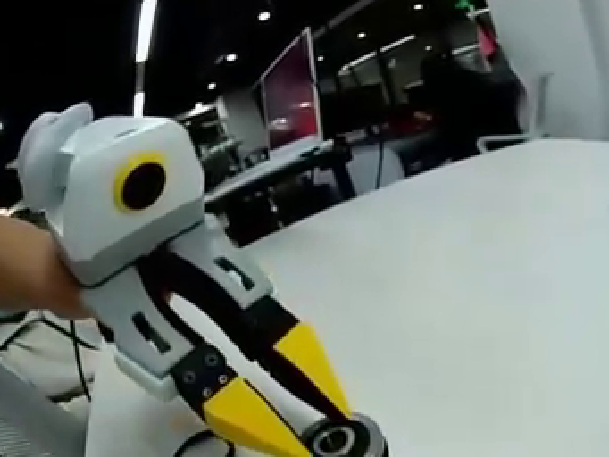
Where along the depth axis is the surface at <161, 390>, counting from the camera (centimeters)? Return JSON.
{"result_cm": 14.0}
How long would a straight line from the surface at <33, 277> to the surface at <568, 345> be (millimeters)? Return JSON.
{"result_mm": 322}
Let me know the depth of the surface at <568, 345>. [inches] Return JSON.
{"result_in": 6.6}
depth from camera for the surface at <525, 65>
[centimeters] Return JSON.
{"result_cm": 188.1}
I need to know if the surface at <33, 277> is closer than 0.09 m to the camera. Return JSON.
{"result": false}
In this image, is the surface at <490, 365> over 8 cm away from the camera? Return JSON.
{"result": true}
